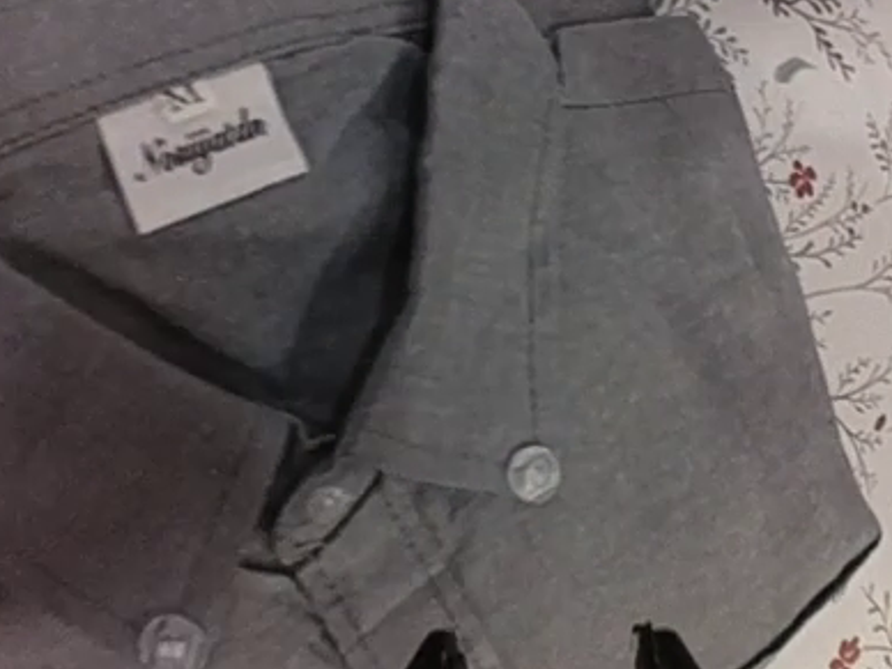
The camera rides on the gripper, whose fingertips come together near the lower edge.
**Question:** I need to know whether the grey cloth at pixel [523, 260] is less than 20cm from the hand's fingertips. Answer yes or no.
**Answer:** yes

